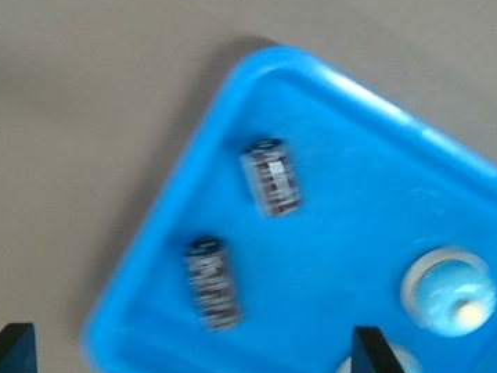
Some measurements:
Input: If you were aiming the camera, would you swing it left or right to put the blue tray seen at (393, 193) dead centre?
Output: Right.
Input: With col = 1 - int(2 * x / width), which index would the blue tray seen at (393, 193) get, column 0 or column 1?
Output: Column 0.
